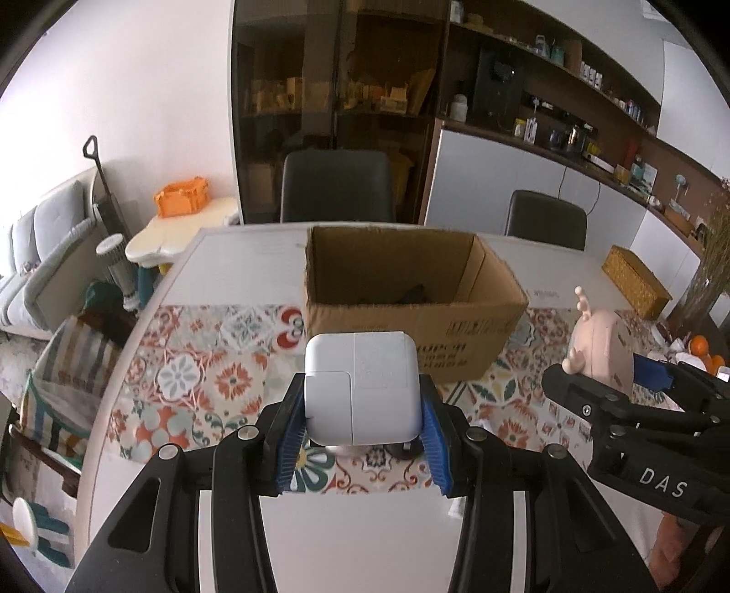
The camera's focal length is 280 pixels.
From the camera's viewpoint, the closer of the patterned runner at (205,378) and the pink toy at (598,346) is the pink toy.
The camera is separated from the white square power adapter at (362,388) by 0.10 meters.
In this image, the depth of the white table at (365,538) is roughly 0.22 meters.
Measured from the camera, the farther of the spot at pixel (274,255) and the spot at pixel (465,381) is the spot at pixel (274,255).
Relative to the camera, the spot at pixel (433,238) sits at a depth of 0.36 meters.
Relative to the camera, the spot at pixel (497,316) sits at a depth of 0.26 meters.
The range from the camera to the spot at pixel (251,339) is 0.39 meters.
